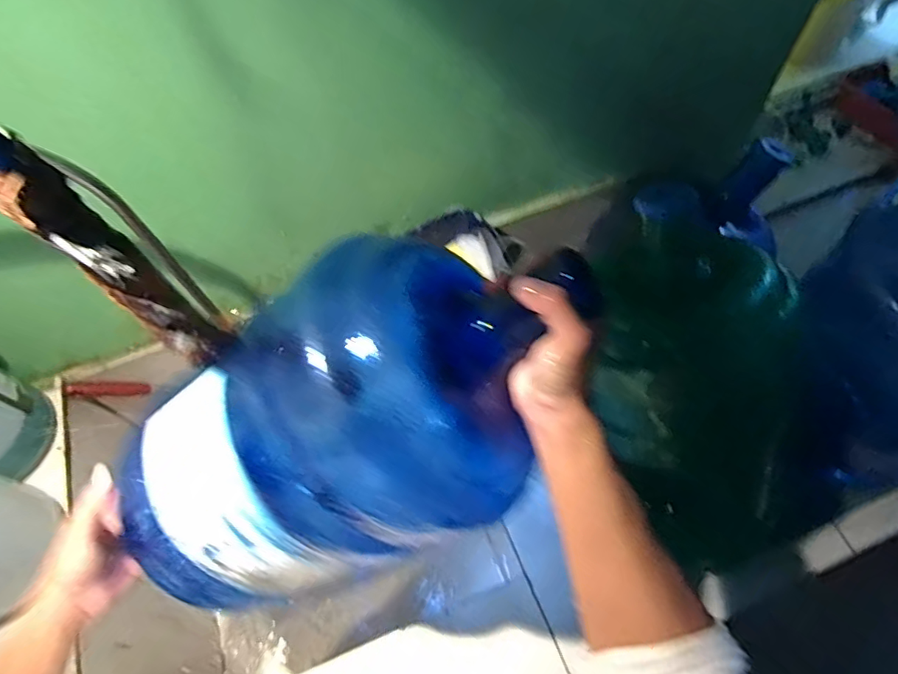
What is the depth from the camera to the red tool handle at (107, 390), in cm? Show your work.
Edge pixels: (63, 388), (152, 388)
Actual size across the line of sight ~ 13.0 cm
Size in the image = 152 - 63 = 89 px
Focal length ~ 540 px
Distance = focal length * actual size / size in the image = 540 * 13.0 / 89 = 78.9 cm
